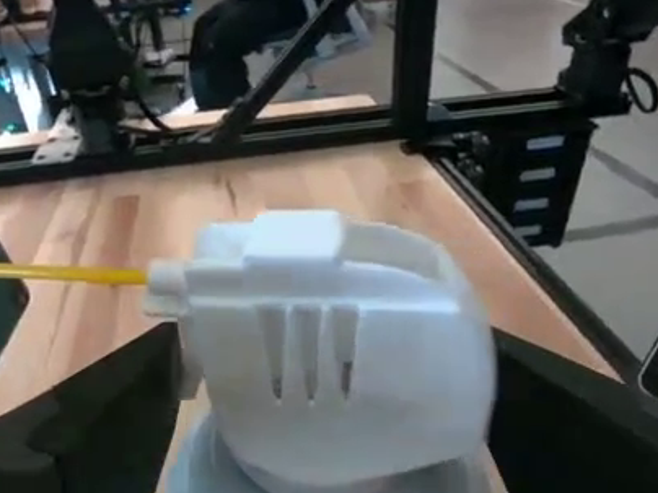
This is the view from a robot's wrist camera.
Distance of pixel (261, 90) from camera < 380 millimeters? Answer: No
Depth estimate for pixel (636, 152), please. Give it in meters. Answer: 2.653 meters
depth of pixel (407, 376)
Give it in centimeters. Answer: 8.1 centimeters
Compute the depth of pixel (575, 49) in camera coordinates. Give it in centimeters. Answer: 71.3 centimeters
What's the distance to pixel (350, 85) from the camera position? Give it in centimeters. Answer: 301.7 centimeters
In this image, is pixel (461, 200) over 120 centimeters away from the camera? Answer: No
